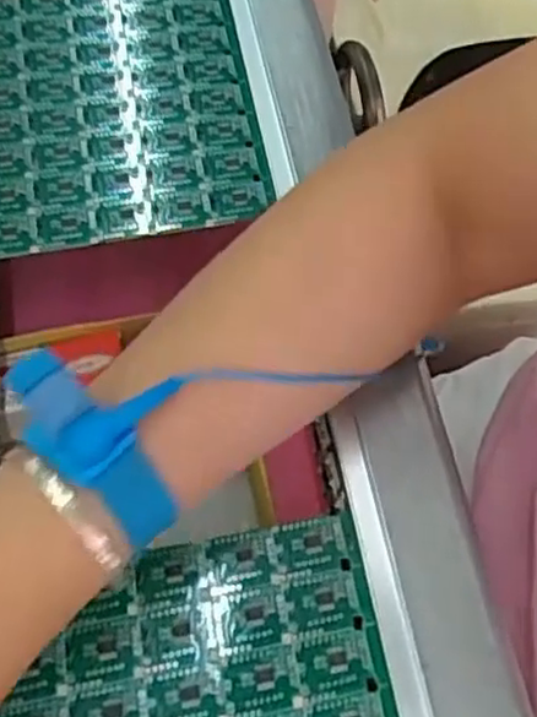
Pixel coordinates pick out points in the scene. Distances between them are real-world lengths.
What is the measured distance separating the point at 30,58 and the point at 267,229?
0.723ft

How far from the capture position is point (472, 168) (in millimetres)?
286

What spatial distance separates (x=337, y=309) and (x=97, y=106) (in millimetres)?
207

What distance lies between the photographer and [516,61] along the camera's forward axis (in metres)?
0.285

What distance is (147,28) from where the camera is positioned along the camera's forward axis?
45.6cm

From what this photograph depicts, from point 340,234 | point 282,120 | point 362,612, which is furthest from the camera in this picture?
point 282,120

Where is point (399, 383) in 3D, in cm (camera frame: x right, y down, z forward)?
(5.7, 1.0, 36.1)

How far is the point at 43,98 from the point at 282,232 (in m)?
0.200

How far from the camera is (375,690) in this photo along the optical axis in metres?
0.328

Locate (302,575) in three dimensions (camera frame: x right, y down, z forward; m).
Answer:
(0.014, 0.085, 0.343)

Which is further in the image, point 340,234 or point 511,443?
point 511,443

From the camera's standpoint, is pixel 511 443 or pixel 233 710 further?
pixel 511 443

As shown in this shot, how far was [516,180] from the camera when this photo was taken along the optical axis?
283 mm

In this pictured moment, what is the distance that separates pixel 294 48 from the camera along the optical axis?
1.422ft

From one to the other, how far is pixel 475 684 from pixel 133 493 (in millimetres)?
149

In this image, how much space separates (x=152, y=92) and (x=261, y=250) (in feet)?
0.575

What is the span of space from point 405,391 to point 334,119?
15.4cm

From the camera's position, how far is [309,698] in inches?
12.82

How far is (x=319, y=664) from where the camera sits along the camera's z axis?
12.99 inches

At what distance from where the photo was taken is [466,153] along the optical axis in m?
0.285

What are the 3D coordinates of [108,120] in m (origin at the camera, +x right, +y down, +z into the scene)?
(-0.084, -0.126, 0.430)

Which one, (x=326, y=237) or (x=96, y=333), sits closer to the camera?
(x=326, y=237)

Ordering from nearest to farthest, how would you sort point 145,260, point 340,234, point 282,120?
point 340,234
point 282,120
point 145,260
